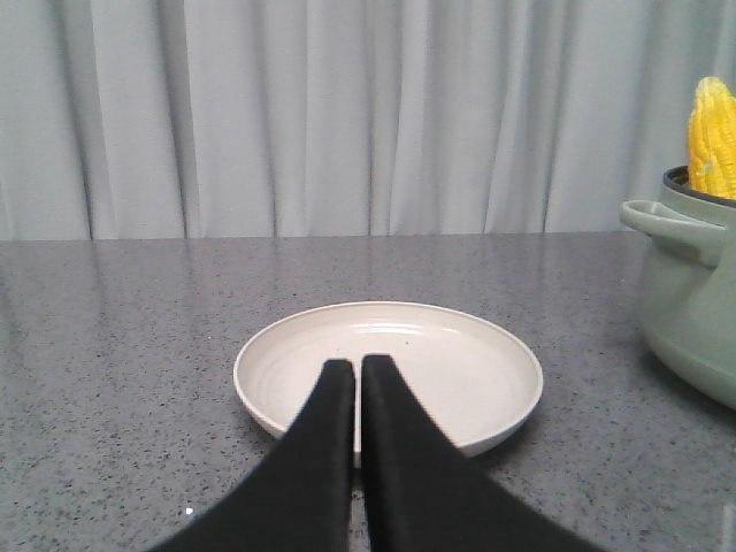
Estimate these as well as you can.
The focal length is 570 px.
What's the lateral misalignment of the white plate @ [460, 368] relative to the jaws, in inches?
Right: 3.1 in.
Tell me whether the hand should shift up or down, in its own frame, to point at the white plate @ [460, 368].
Down.
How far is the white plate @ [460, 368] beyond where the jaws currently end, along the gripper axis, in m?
0.240 m.
